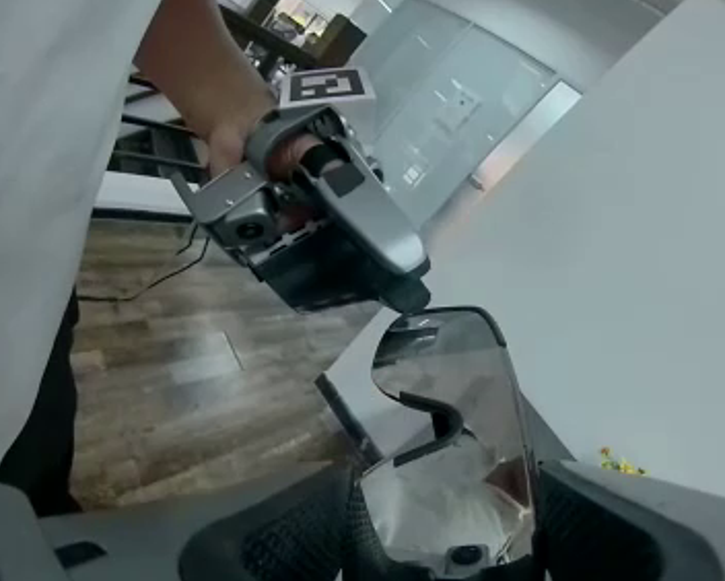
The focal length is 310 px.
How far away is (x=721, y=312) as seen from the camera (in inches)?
17.58

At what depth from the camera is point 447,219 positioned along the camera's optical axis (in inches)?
114.45

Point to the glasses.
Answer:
(443, 394)

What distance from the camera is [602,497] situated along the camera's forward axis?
0.048 metres

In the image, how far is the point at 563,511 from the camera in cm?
6.0

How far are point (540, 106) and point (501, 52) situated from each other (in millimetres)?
716

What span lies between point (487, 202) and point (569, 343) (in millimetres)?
481

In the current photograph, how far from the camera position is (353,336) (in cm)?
172.3

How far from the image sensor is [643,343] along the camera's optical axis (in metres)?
0.587

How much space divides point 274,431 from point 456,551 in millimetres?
1181

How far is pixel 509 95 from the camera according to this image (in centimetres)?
239.9

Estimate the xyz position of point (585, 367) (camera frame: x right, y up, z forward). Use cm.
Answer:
(60.1, -21.3, 69.1)

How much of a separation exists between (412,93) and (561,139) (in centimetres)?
286.8

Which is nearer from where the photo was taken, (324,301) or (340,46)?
(324,301)

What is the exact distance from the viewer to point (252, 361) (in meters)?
1.279

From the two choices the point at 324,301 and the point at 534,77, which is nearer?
the point at 324,301

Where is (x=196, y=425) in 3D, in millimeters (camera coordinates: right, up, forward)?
(-568, -433, 976)

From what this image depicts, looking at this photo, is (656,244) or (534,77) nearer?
(656,244)
